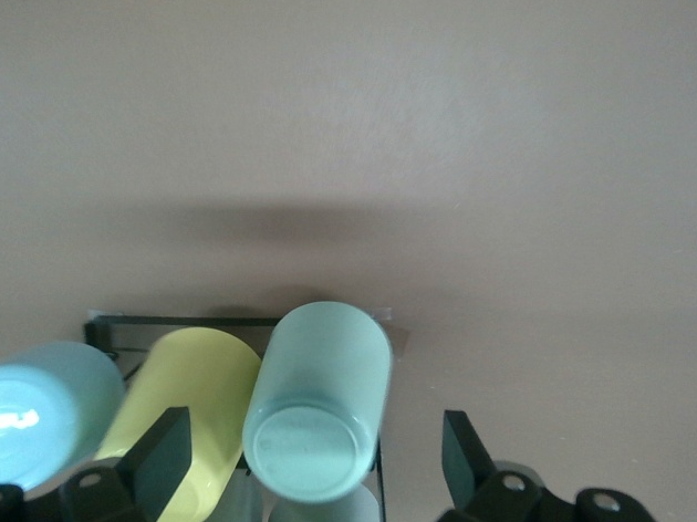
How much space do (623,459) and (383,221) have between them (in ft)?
0.96

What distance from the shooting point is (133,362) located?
340 mm

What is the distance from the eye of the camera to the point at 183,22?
28.7cm

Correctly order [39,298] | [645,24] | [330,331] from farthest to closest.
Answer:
[39,298], [645,24], [330,331]

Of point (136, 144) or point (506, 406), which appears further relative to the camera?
point (506, 406)

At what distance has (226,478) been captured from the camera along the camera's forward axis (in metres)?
0.19

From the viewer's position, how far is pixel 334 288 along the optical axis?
1.078 ft

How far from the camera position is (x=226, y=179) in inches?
12.22

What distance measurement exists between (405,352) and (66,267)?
0.27 m

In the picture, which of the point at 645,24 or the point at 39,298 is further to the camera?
the point at 39,298

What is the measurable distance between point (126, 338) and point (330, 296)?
165mm

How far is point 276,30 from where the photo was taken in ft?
0.94

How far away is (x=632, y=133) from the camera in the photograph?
0.992 feet

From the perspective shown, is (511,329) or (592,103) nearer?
(592,103)

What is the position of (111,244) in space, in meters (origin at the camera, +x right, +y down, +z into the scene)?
(-0.179, -0.012, 0.321)

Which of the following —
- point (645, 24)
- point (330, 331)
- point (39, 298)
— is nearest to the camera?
point (330, 331)

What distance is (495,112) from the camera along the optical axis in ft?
0.98

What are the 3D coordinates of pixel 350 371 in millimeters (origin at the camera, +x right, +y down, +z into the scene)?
(1, 51, 198)

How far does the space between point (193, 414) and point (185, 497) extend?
0.03 m

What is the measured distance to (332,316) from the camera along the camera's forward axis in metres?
0.23

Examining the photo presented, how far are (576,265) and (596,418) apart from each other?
13.6 cm

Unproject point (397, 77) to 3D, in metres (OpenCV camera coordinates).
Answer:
(0.034, -0.126, 0.295)

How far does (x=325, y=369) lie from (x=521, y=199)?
0.21 meters
